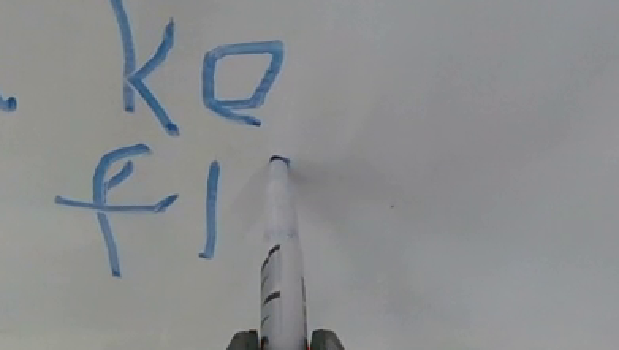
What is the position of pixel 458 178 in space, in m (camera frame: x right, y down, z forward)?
(0.040, 0.001, 0.187)

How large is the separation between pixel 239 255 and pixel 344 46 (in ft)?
0.262

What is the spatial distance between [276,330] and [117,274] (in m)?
0.102

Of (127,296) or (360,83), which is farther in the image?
(127,296)

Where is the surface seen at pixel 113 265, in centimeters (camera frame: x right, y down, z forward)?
(-6.2, 2.9, 21.6)

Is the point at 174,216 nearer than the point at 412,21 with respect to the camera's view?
No

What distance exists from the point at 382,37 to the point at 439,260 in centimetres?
7.9

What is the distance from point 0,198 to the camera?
0.652 feet

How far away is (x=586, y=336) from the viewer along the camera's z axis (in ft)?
0.759

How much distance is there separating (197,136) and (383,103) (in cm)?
4.9

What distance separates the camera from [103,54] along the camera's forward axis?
165 mm

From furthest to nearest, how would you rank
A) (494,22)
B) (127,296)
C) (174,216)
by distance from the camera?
(127,296)
(174,216)
(494,22)

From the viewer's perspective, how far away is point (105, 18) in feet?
0.522

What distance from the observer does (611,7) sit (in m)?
0.152

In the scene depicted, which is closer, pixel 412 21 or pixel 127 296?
pixel 412 21

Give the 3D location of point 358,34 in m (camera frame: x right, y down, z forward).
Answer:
(0.011, -0.031, 0.159)

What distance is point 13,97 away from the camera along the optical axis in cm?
17.5

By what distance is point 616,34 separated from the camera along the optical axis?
156 mm

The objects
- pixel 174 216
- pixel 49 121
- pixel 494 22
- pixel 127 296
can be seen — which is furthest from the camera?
pixel 127 296

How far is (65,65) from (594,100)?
0.128 metres

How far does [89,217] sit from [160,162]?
0.110ft

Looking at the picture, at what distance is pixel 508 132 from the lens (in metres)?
0.176

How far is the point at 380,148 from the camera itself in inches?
7.11
